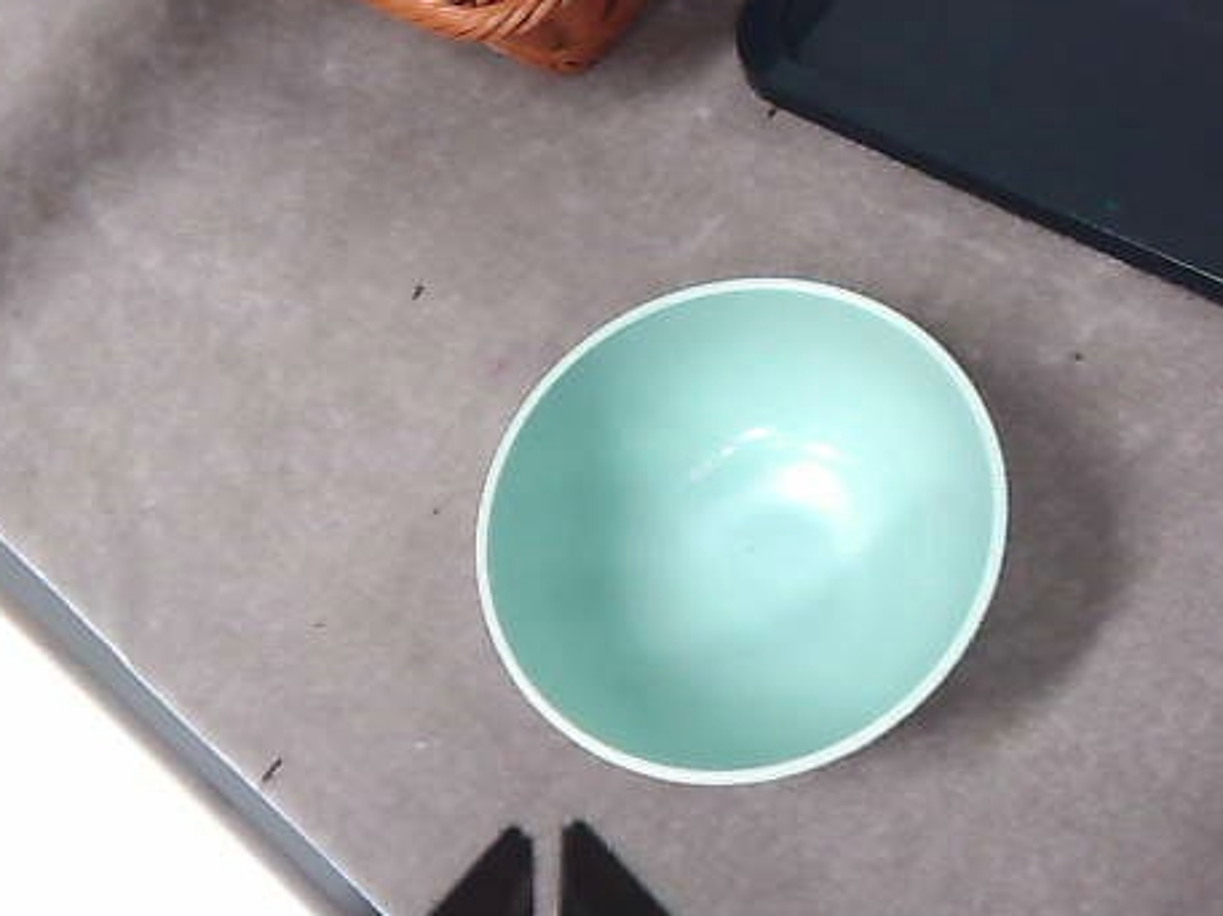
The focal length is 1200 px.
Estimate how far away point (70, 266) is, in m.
0.451
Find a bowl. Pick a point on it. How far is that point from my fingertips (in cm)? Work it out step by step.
Where the fingertips would meet: pixel (550, 865), depth ≈ 12.3 cm
Bowl: pixel (747, 531), depth ≈ 31.7 cm
Forward = object depth − fingertip depth = 31.7 − 12.3 = 19.4 cm
Right of the fingertips ≈ 5.4 cm
Down from the fingertips ≈ -4.1 cm
Total distance = √(forward² + right² + down²) = √(19.4² + 5.4² + (-4.1)²) = 20.6 cm
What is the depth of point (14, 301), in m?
0.457
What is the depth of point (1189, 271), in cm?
29.7
